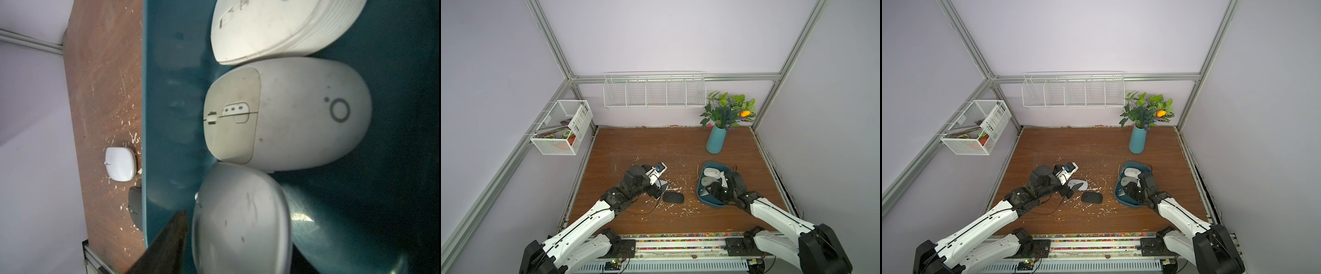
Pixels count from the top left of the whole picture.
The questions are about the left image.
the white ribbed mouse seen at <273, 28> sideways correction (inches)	right 1.1
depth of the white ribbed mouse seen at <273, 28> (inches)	3.3
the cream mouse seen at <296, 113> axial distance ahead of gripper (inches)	0.3
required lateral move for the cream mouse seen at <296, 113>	right
